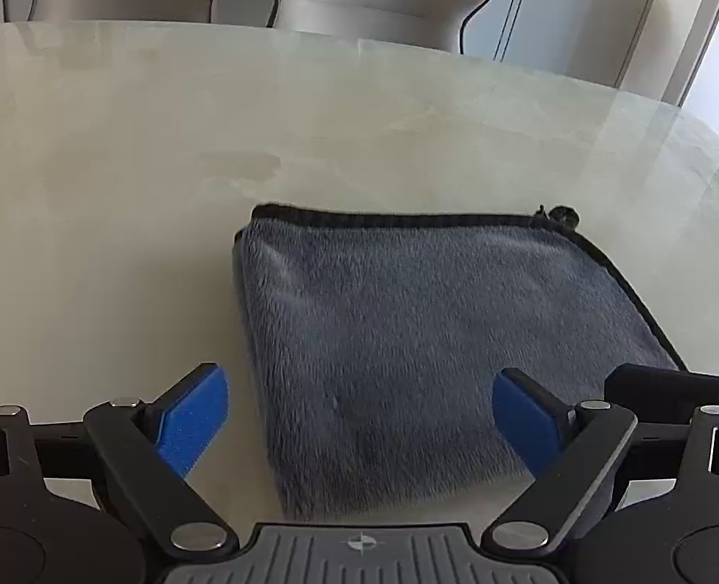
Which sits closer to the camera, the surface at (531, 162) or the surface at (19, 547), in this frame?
The surface at (19, 547).
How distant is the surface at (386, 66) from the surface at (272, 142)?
6.8 in.
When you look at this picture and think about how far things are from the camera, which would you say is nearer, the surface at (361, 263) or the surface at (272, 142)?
The surface at (361, 263).
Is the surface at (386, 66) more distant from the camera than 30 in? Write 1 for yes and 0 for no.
0
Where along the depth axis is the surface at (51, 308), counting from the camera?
8.6 in.
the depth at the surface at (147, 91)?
13.9 in.
